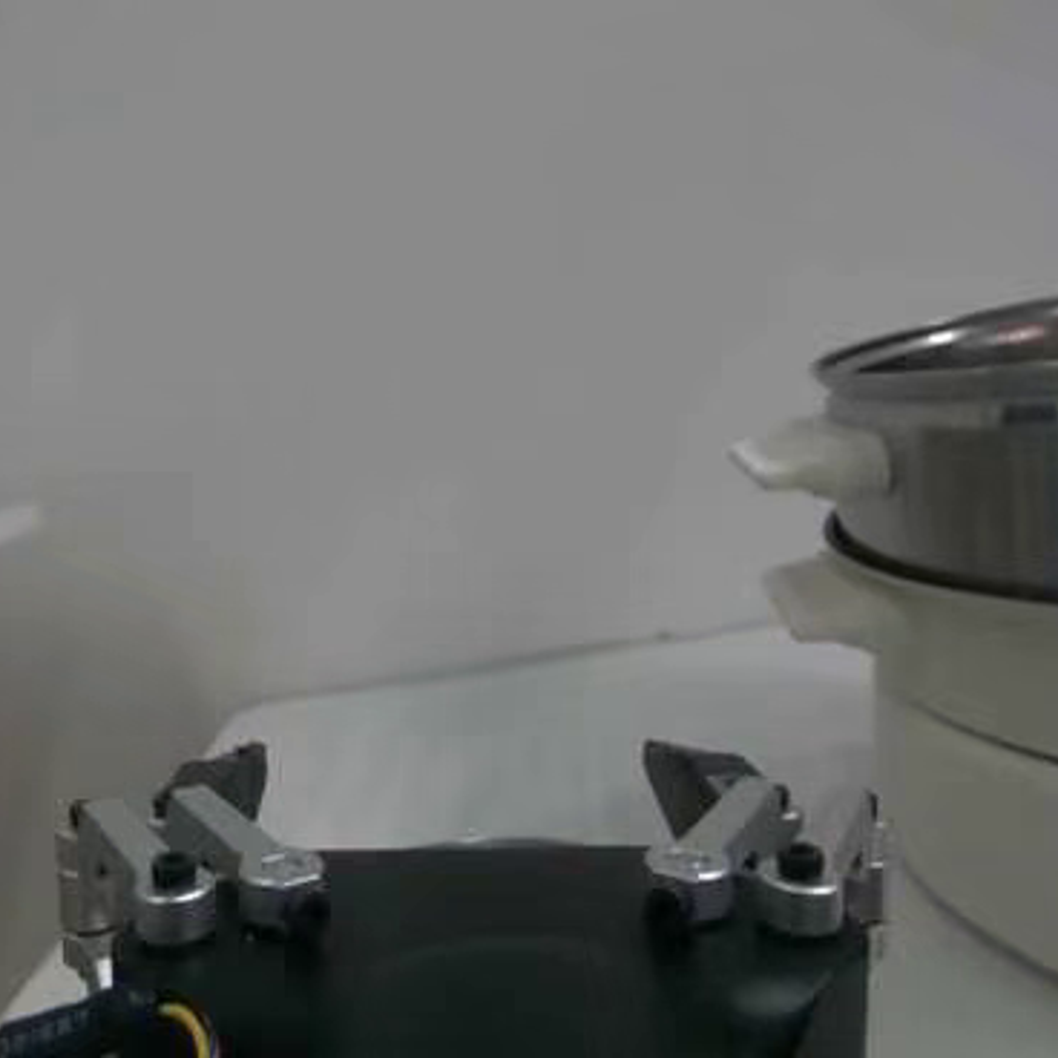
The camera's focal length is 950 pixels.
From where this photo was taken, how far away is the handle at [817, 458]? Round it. 35 cm
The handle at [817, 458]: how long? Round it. 6 cm
